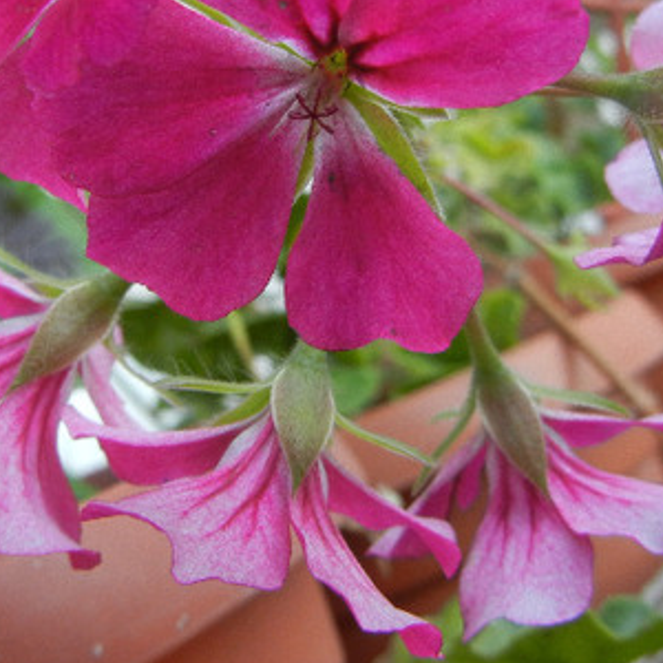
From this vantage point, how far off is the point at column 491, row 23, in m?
0.117 metres

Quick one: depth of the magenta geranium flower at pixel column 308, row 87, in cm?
12.7 centimetres

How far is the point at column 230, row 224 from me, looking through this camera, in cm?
12.2 centimetres

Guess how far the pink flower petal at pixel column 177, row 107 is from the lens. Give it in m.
0.119 metres

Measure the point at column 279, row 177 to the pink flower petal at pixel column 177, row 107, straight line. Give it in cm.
1.2 centimetres

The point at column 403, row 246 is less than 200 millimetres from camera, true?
yes

